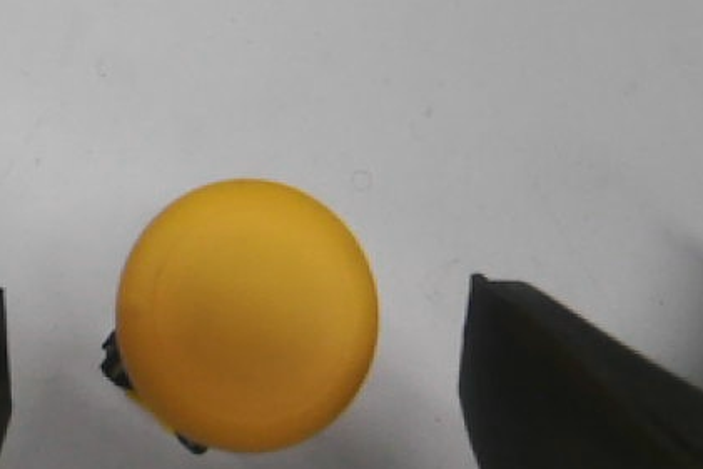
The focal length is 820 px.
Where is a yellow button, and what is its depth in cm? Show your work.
Location: (246, 331)
Edges: (247, 181), (247, 451)
Span in pixels = 451 - 181 = 270 px
Real span ≈ 3.9 cm
Distance from the camera = focal length · real span / span in pixels = 820 · 3.9 / 270 = 11.8 cm
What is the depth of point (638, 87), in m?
0.222
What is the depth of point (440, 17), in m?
0.220
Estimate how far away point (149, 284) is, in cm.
11.8
